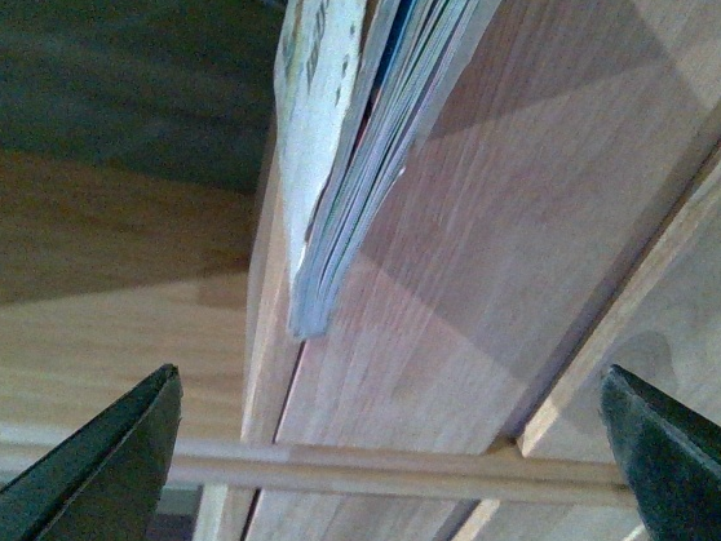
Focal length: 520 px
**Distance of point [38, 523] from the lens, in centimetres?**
about 6 centimetres

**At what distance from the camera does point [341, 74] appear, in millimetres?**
about 101 millimetres

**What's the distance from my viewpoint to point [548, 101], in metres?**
about 0.18 metres

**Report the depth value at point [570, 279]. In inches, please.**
about 9 inches

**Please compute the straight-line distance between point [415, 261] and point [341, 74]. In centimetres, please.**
about 12 centimetres

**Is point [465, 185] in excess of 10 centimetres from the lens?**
yes

